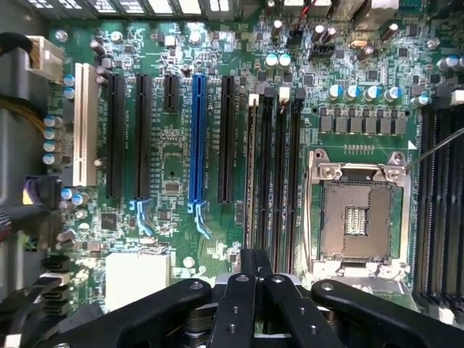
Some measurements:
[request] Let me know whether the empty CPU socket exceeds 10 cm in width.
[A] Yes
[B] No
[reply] B
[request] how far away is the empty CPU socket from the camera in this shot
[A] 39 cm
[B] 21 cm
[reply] B
